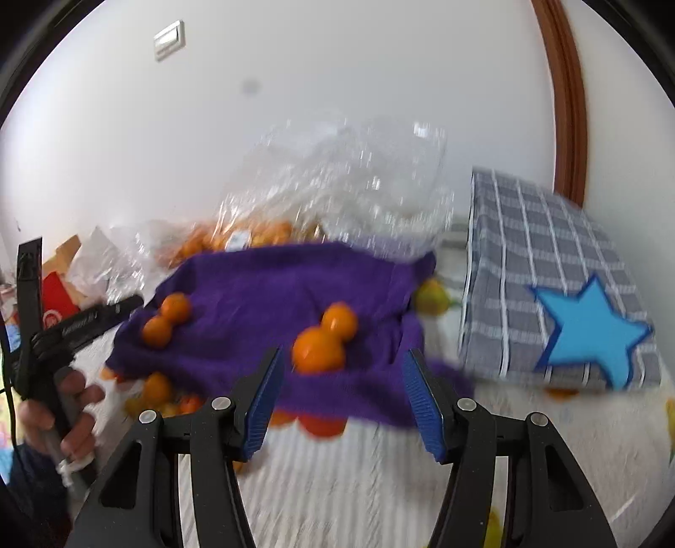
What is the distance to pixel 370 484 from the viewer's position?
0.131 m

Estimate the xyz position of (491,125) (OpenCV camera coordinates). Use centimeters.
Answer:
(28.1, -30.6, 36.0)

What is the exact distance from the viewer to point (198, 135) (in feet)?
1.383

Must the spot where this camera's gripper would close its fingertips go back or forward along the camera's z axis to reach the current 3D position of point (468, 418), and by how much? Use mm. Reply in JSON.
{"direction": "back", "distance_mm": 63}

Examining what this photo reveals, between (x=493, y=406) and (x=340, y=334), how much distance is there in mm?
140

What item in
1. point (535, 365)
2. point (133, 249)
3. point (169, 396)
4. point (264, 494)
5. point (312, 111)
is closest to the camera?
point (264, 494)

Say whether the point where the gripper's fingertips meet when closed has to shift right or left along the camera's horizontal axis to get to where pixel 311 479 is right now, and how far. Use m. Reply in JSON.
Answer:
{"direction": "left", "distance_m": 0.022}

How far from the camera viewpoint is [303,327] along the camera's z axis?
253 mm

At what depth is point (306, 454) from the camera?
6.10 inches

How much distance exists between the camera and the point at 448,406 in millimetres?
73

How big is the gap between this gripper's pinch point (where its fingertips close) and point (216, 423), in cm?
7.7

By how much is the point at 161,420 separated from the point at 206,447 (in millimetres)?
25

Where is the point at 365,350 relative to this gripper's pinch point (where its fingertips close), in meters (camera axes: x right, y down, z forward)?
(0.019, 0.018, 0.091)

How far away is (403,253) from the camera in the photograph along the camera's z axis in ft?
0.903

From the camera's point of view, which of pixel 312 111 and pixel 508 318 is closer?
pixel 508 318

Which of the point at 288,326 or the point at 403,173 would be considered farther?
the point at 403,173

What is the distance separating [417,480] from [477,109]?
0.543 m

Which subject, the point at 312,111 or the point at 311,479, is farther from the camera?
the point at 312,111

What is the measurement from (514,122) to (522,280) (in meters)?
0.360

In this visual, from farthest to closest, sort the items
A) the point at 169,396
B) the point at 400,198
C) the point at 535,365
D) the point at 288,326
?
the point at 400,198, the point at 288,326, the point at 169,396, the point at 535,365

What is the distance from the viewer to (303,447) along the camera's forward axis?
0.159m

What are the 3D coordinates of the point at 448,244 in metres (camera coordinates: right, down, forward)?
(0.150, -0.061, 0.346)

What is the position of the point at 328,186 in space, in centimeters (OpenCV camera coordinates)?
(-2.2, -15.4, 37.7)

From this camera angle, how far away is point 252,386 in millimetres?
83

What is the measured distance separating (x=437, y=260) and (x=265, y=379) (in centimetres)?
29.2

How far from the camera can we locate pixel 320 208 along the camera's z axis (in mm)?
377

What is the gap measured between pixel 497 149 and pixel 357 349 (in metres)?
0.460
